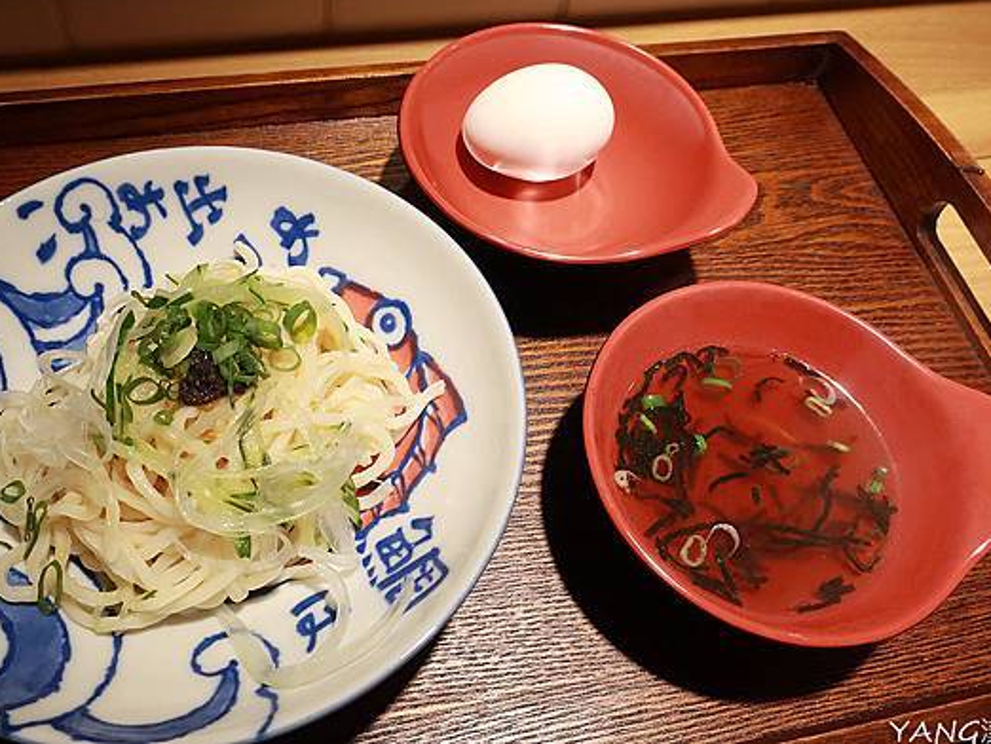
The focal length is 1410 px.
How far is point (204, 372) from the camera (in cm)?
44.5
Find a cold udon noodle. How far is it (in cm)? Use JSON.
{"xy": [194, 452], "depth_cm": 44.2}
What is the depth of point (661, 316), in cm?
47.5
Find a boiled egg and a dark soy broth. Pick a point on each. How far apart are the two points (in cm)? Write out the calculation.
Boiled egg: at (540, 122), depth: about 52.7 cm
Dark soy broth: at (756, 477), depth: about 48.0 cm
Offset in the image plane: about 14.7 cm
Depth offset = 52.7 - 48.0 = 4.7 cm
Total distance = sqrt(offset in the image plane^2 + depth offset^2) = sqrt(14.7^2 + 4.7^2) = 15.4 cm
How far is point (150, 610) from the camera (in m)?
0.423
